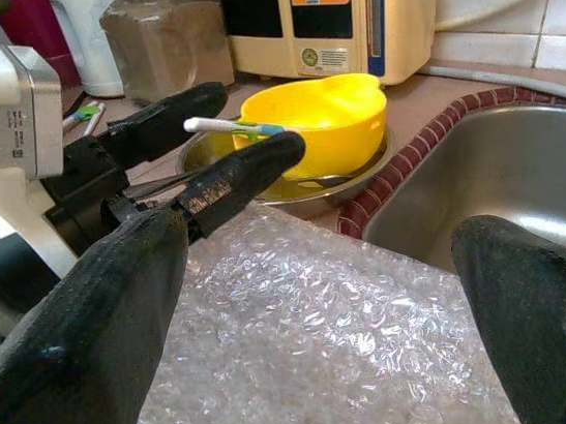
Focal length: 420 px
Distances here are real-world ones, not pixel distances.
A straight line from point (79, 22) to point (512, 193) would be 54.9 cm long.
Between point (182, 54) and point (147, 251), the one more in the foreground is point (147, 251).
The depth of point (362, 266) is 17.8 cm.
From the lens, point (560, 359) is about 6.3 cm away.
